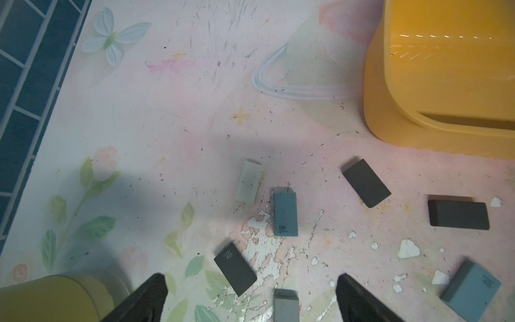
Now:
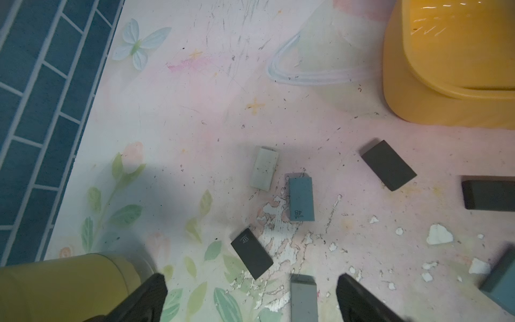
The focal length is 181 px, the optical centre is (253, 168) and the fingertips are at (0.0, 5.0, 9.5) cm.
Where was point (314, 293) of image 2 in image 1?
[296, 307]
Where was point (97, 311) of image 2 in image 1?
out of view
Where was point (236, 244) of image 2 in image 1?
[219, 260]
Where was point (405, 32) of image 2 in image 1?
[386, 62]
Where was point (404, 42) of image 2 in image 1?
[385, 72]
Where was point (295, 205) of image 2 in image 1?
[280, 220]
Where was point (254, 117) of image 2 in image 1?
[240, 127]
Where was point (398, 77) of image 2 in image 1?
[378, 102]
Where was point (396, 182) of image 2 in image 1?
[373, 200]
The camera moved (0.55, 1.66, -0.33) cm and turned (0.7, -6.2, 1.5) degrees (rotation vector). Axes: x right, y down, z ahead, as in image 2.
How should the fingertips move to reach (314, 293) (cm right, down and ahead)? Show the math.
Same point in image 1: (296, 307)
Lens distortion: small
Without the rotation = (296, 307) rotated by (-0.7, 6.2, -1.5) degrees = (322, 314)
Shift in y = 314 - 293 = 21 px
Pixels from centre = 314 - 168 = 146 px
Depth = (focal length · move down - pixels from centre · move ahead) / shift = (181 · 1.66 - 146 · (-0.33)) / 21 = (300.46 - (-48.18)) / 21 = 348.64 / 21 = 16.6 cm
Right of the camera ≈ 5.6 cm
Down from the camera ≈ 10.7 cm
From the fingertips = (right, down, depth) - fingertips = (5.6, 10.7, 16.6) - (0.0, 5.0, 9.5) = (5.6, 5.7, 7.1) cm
Would the fingertips close on that exact spot? no
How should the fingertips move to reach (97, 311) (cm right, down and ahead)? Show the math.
Same point in image 1: out of view, so can't triangulate
Depth ≈ 14.6 cm
Right of the camera ≈ -12.7 cm
Down from the camera ≈ 10.9 cm
From the fingertips = (right, down, depth) - fingertips = (-12.7, 10.9, 14.6) - (0.0, 5.0, 9.5) = (-12.7, 5.9, 5.1) cm
Would the fingertips close on that exact spot? no
